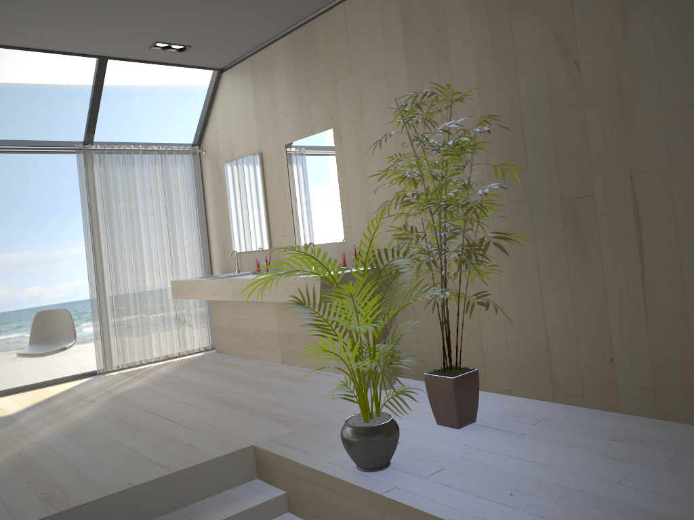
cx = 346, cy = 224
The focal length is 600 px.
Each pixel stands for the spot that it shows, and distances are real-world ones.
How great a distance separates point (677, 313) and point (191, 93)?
1501 cm

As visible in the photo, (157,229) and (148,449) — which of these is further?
(157,229)

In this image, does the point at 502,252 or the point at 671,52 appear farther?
the point at 502,252

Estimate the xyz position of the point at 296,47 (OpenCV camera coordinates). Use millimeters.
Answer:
(-408, -1431, 4847)

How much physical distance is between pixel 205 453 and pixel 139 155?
3.52m

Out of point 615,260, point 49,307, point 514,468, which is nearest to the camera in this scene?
point 514,468

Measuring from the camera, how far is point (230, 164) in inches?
227

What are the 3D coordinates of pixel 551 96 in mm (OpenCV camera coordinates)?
(1071, -669, 3145)

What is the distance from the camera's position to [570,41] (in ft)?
9.99

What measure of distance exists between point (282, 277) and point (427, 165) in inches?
60.1

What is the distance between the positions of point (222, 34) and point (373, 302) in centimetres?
318

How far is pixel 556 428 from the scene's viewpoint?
9.34 ft

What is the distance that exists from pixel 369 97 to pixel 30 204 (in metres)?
12.7

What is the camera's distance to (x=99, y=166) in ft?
18.1

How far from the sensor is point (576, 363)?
314 centimetres

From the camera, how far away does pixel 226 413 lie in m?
3.73

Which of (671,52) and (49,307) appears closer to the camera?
(671,52)

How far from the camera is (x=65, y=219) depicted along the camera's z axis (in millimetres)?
14695

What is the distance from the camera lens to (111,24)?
4414 millimetres

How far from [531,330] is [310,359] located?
2.00m

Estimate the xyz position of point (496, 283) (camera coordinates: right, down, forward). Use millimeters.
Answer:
(870, 346, 3494)

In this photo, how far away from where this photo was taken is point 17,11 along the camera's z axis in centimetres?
404

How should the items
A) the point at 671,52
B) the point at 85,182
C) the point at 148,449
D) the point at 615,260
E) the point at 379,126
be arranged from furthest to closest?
the point at 85,182 > the point at 379,126 > the point at 148,449 > the point at 615,260 > the point at 671,52
